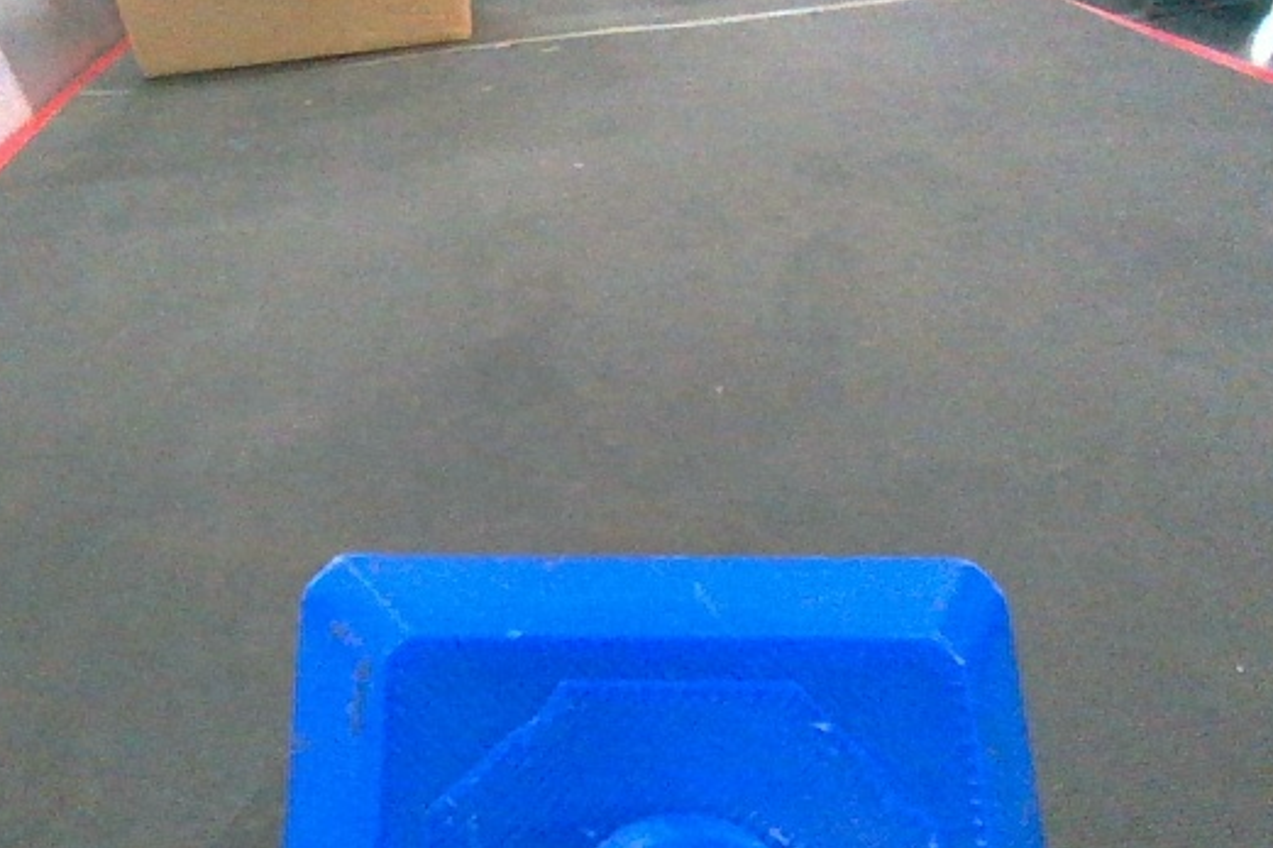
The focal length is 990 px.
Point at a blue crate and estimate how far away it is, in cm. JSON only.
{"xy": [624, 805], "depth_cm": 6.2}
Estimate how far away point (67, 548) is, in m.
0.516
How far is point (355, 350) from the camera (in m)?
0.662
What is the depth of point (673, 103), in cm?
103.1
